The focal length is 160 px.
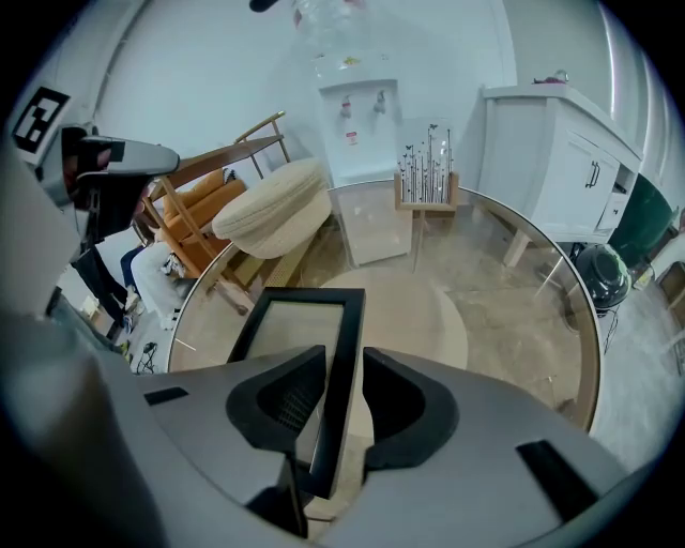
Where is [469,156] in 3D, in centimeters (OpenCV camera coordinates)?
(71.5, -65.5, 67.5)

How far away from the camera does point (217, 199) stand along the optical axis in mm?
831

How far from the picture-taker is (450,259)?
0.374 metres

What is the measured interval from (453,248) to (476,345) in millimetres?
233

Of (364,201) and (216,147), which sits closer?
(364,201)

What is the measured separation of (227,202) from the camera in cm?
90.3

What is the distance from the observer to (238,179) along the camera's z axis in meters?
1.009

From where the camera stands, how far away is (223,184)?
0.896 m

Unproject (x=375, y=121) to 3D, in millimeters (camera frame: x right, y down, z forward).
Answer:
(101, -498, 420)

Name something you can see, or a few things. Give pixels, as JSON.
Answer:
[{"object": "round glass tabletop", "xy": [514, 277]}]

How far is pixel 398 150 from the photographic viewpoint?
222mm

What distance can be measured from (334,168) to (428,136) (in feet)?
1.250

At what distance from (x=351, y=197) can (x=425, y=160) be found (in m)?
0.243

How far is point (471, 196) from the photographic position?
27.7 cm

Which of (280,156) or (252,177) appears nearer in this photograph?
(280,156)

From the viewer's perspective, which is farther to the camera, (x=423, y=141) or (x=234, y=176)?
(x=234, y=176)

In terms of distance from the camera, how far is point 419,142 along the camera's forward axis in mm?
204

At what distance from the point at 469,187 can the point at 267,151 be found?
4.331 feet
